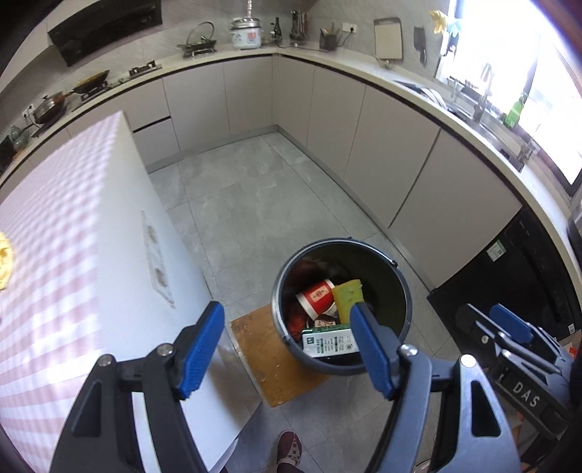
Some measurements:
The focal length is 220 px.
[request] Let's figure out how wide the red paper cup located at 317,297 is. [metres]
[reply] 0.070 metres
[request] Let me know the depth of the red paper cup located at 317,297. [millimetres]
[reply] 458 millimetres
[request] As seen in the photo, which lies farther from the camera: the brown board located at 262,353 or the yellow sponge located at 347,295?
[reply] The brown board
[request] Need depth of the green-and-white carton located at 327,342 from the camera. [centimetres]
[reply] 39.1 centimetres
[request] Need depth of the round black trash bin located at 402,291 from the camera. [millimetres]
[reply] 351 millimetres
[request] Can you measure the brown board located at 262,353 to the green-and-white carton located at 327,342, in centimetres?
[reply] 20.6 centimetres
